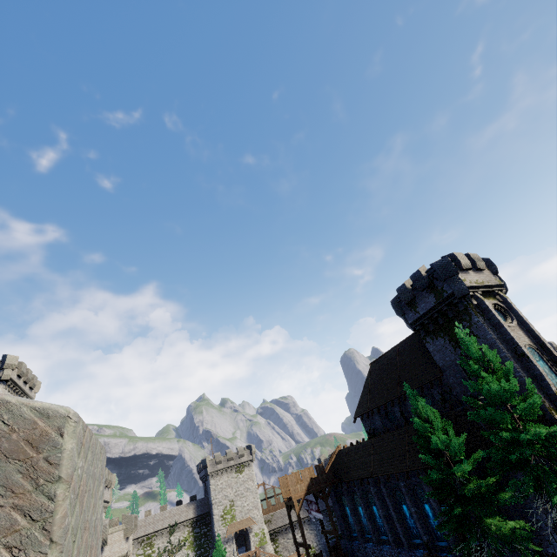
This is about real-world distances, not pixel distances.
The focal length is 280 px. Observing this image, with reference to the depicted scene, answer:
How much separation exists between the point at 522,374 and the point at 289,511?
2946 cm

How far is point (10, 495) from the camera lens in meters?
1.33

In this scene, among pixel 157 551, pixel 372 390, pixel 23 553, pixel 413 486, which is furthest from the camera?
pixel 157 551

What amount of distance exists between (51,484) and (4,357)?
51.0 meters

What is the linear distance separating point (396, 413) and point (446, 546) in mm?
10551

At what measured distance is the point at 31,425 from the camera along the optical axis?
1.50 meters

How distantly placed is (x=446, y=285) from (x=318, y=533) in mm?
62763

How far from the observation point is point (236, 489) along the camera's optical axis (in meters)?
58.4

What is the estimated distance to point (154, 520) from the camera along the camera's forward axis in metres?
53.5

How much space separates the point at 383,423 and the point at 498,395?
19303mm

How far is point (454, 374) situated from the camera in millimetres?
24781

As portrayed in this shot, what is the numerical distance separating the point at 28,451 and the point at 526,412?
69.8 ft

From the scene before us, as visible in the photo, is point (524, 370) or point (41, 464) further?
point (524, 370)

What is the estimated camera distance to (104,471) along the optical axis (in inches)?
94.8

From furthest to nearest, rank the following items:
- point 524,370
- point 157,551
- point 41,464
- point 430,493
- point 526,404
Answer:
1. point 157,551
2. point 524,370
3. point 430,493
4. point 526,404
5. point 41,464

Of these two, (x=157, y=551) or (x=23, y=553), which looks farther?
(x=157, y=551)

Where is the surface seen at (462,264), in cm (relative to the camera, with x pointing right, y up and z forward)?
(1670, 130, 2527)

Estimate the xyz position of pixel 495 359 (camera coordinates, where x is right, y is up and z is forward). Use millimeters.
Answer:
(13754, -5154, 17641)

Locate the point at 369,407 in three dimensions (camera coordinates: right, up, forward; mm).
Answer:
(11164, -15865, 34188)

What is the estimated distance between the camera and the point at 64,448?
4.91 feet

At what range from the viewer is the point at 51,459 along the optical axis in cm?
145

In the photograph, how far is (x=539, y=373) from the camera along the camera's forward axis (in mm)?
20219

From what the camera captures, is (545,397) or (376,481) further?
(376,481)
